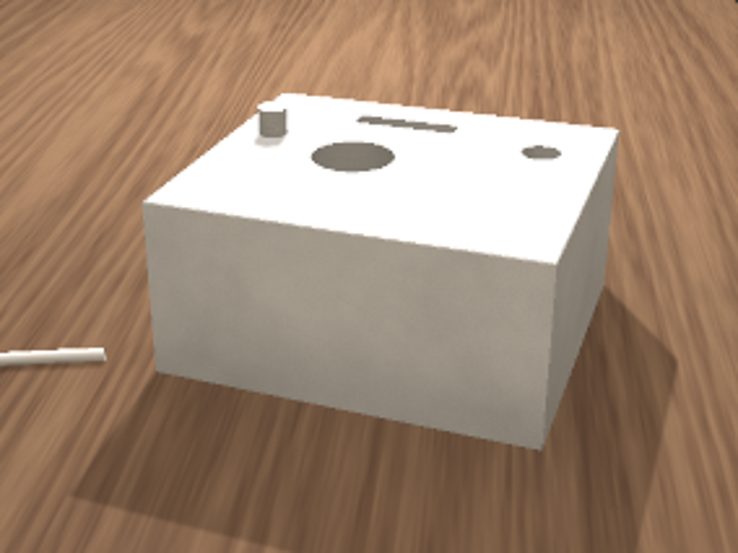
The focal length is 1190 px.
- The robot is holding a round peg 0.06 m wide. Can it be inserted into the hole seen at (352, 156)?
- No.
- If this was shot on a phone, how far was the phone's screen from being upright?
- 27°.
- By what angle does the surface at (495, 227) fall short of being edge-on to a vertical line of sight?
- 90°.
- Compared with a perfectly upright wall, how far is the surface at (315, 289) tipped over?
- 0°.
